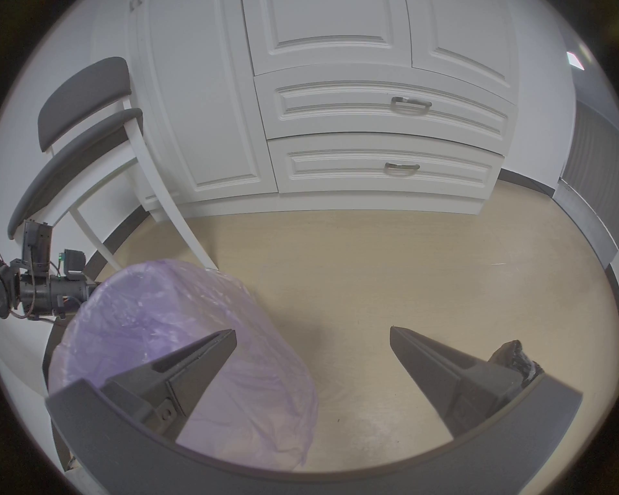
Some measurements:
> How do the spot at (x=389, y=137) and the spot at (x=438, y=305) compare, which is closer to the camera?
The spot at (x=438, y=305).
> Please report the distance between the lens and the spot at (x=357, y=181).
0.498 m.
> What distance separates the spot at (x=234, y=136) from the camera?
0.426 m.
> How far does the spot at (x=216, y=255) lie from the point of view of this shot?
0.498 m.
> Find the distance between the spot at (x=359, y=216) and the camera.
0.556 m.
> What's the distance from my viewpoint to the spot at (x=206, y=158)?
0.482 m.
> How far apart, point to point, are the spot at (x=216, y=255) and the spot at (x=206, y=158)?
0.339 m.
